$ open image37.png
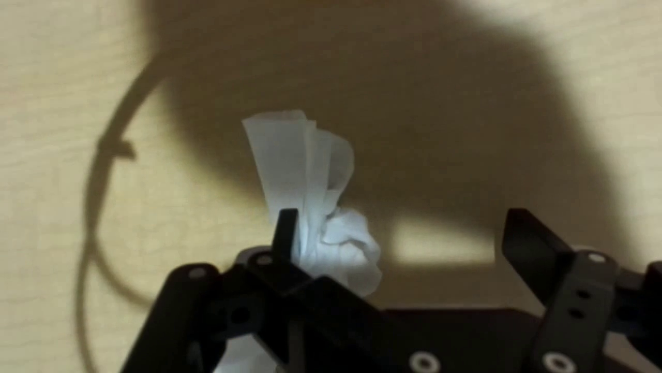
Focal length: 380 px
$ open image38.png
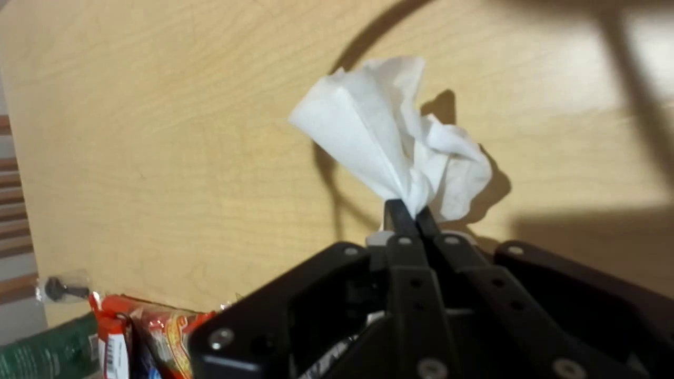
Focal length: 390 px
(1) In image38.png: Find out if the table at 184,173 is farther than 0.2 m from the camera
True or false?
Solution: true
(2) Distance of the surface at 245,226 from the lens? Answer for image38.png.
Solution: 0.293 m
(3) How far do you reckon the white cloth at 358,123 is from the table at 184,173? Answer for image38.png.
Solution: 0.225 m
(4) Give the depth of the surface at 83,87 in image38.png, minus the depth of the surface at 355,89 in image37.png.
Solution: 0.245 m
